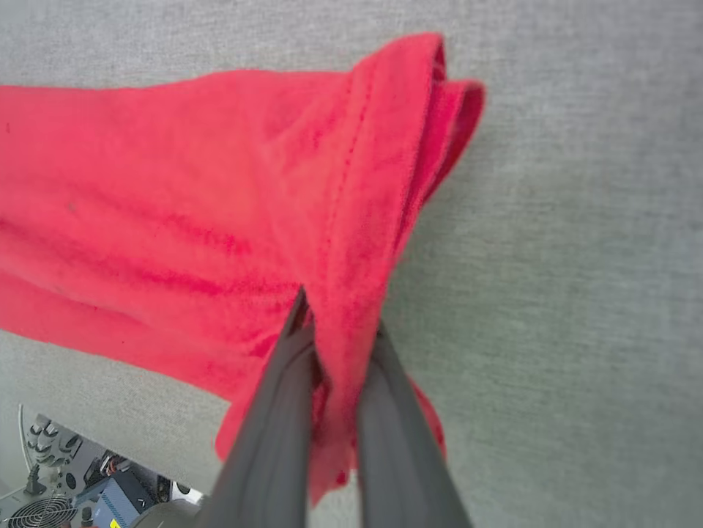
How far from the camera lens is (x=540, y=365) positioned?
0.120 metres

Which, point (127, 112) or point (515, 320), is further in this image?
point (127, 112)

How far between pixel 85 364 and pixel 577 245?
23.9 centimetres

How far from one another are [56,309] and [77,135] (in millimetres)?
95

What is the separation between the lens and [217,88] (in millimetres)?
139

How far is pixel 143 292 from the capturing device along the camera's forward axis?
0.157 meters

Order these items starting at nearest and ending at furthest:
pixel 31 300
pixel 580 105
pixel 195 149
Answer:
pixel 580 105 < pixel 195 149 < pixel 31 300

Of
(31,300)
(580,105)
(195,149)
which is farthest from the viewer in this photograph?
(31,300)

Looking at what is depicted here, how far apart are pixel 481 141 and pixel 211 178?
0.103 meters

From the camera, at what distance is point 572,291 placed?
0.115 m

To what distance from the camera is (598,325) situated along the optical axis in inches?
4.50

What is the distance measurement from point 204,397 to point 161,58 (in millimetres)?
157

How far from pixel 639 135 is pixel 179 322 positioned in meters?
0.177

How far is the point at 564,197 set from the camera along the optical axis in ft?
0.373

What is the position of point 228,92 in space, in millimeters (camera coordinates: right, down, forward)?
(-49, -68, 137)

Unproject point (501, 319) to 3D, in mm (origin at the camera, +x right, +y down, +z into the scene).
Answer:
(50, 18, 122)

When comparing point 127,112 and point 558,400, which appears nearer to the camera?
point 558,400

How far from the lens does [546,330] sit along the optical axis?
11.9cm

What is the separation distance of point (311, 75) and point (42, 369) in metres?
0.236

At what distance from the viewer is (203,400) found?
164 millimetres

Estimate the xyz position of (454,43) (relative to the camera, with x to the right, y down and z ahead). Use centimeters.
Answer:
(3.4, -7.3, 11.9)

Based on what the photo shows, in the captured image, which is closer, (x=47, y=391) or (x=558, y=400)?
(x=558, y=400)

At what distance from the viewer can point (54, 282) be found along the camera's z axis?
0.567 ft
